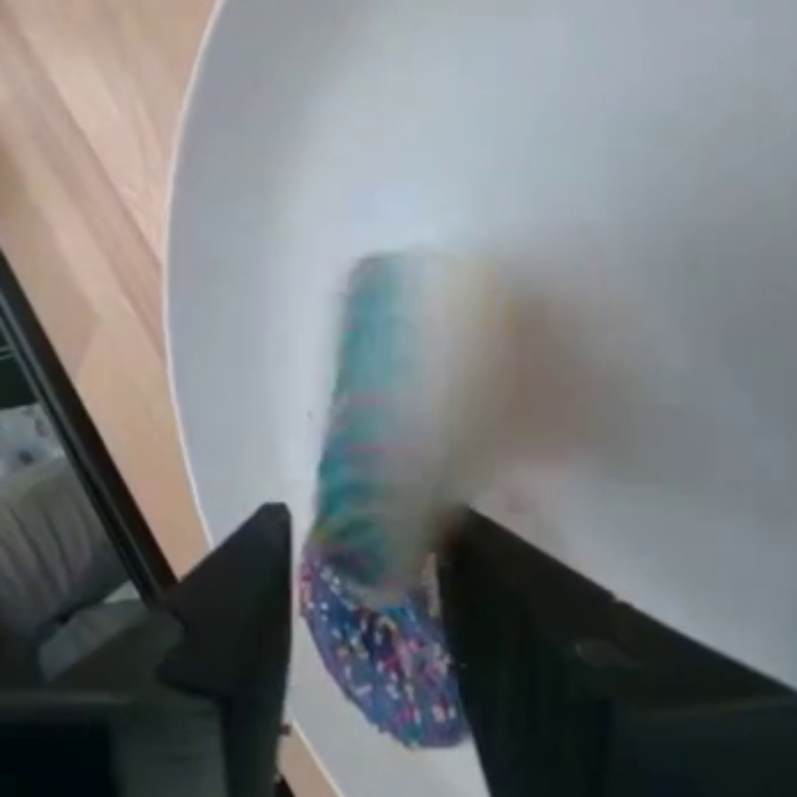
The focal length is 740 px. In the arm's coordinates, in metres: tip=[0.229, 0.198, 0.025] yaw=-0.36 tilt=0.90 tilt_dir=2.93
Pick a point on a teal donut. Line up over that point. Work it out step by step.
Teal donut: at (376, 438)
Where the gripper would land: (482, 482)
Gap right in the picture ≈ 0.006 m, ignoring height (the point only appears left of the landing spot because of the viewpoint)
Gap up in the picture ≈ 0.021 m
Picture right, in the arm's axes = (cos(yaw), sin(yaw)) = (cos(-0.36), sin(-0.36)) = (0.936, -0.352)
Picture up, in the arm's axes = (-sin(yaw), cos(yaw)) = (0.352, 0.936)
Move = gap right × picture right + gap up × picture up = 0.006 × (0.936, -0.352) + 0.021 × (0.352, 0.936) = (0.013, 0.018) m
Target = tip + move = (0.229, 0.198) + (0.013, 0.018) = (0.242, 0.216) m
Length of the move = √(0.013² + 0.018²) = 0.022 m
Lined up to begin with (within 0.02 m)? 0.022 ≥ 0.02, so no
